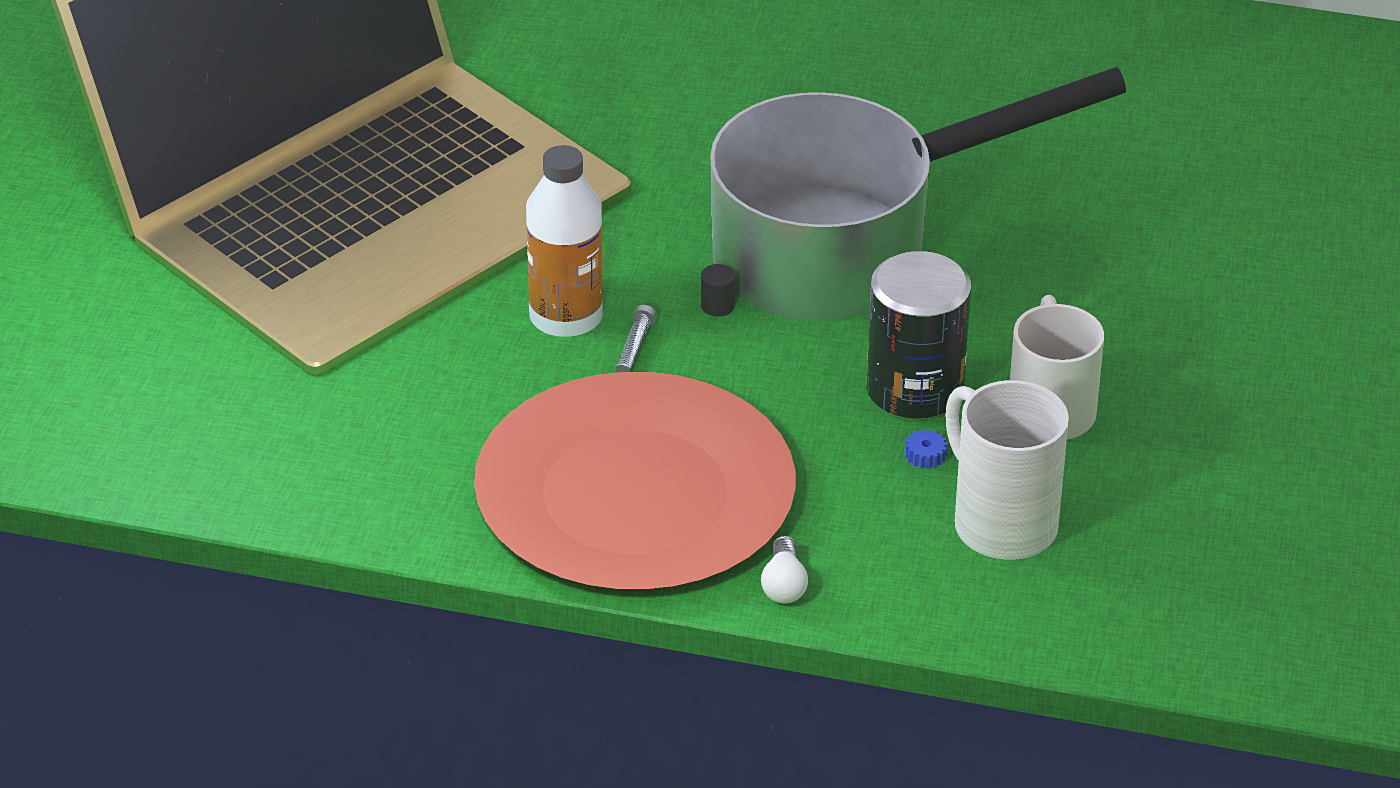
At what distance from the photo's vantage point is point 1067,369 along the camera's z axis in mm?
2832

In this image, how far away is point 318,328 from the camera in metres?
2.951

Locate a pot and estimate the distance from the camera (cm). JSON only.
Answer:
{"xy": [840, 184], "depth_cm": 309.4}

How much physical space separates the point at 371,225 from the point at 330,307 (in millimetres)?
103

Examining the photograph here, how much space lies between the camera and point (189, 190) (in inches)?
120.52

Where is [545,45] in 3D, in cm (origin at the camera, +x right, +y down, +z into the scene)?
(-13.1, -29.4, 324.8)

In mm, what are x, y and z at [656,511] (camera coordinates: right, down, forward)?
(-32, 86, 2811)

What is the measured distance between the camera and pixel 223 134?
10.080ft

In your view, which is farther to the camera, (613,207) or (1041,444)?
(613,207)

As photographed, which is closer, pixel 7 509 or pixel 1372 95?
pixel 7 509

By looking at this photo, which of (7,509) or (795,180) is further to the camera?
(795,180)

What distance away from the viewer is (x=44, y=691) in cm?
387.0

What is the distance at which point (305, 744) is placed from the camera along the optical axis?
3.818m

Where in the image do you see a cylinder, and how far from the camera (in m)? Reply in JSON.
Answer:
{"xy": [717, 290], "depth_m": 2.966}

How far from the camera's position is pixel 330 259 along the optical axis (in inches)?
118.65

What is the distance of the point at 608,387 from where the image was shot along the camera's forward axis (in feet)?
9.504

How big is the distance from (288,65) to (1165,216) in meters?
0.716

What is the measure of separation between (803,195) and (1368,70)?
0.511 meters

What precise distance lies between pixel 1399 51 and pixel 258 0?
3.154ft
